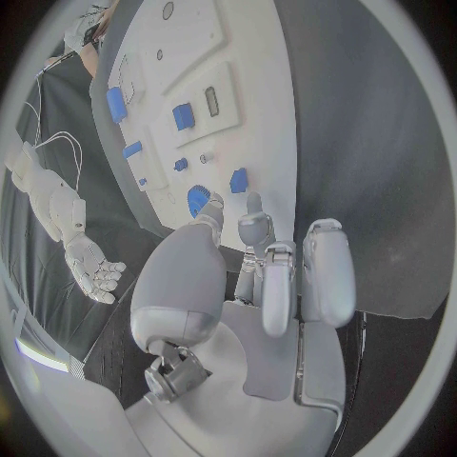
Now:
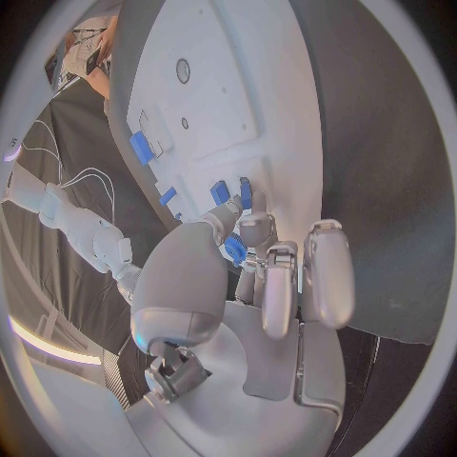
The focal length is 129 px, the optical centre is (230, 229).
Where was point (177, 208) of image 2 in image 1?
[142, 171]
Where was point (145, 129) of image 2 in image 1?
[122, 79]
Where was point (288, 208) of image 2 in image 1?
[258, 119]
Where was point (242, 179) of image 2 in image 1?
[207, 92]
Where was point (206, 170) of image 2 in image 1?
[173, 104]
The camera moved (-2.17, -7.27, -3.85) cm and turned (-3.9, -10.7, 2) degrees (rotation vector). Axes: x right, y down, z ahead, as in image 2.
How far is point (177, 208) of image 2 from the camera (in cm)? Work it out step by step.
In image 1: (142, 171)
Lens distortion: too large to triangulate
Depth by eye ≈ 30.7 cm
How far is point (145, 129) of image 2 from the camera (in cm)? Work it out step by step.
In image 1: (122, 79)
Lens distortion: too large to triangulate
Depth by eye ≈ 17.2 cm
